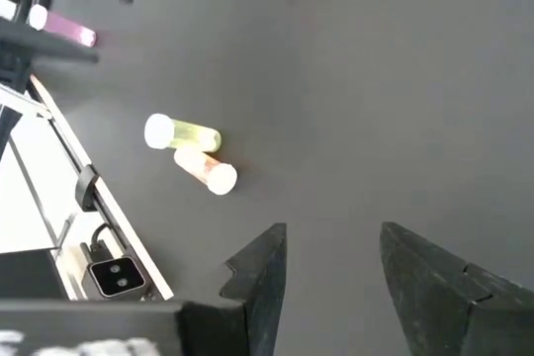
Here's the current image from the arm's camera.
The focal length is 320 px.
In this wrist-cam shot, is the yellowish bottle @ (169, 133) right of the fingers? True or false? False
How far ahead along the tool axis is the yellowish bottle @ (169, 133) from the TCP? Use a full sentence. In the gripper's forward direction, the gap from the tips to the yellowish bottle @ (169, 133) measures 145 mm.
